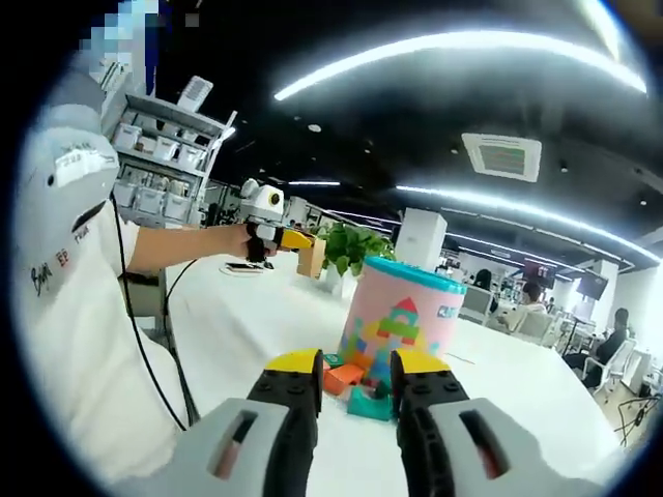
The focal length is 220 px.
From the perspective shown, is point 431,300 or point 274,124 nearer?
point 431,300

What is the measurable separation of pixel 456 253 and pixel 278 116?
17.804ft

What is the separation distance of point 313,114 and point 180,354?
3.50m

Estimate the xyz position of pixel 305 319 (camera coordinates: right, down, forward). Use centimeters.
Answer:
(-11.1, 17.2, 53.0)

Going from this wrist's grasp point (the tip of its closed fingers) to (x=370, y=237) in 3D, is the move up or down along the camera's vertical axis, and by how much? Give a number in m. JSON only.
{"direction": "up", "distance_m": 0.113}

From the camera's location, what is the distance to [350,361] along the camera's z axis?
0.34m

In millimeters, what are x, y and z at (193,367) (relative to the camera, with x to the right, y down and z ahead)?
(-210, 155, 206)

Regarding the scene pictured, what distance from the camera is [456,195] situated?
3.82 meters

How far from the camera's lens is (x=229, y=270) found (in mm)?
712

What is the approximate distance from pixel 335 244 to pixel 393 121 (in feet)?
8.32

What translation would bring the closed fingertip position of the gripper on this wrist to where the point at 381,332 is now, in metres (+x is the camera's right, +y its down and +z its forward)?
(0.039, 0.067, 0.183)

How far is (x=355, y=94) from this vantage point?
7.151 feet

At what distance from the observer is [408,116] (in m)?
2.30

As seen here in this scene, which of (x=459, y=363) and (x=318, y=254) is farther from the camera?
(x=459, y=363)

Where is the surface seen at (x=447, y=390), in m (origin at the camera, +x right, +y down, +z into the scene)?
(0.040, 0.056, 0.068)

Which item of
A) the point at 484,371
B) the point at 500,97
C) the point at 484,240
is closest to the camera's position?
the point at 484,371

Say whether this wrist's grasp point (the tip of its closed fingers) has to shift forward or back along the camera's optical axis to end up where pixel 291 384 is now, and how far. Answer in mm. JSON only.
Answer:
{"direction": "back", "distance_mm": 55}

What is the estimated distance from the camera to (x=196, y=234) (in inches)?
13.28

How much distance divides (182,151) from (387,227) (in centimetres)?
498.0

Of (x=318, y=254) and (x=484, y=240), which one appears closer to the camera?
(x=318, y=254)

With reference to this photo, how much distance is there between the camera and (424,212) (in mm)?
5736

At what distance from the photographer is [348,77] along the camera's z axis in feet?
6.19

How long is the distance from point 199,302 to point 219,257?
0.52 metres

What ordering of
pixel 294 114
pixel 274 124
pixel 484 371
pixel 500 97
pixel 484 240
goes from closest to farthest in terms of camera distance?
1. pixel 484 371
2. pixel 500 97
3. pixel 294 114
4. pixel 274 124
5. pixel 484 240

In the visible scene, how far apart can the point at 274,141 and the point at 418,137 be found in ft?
10.08

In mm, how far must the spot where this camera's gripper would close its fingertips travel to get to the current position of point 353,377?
209

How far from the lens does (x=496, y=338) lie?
763mm
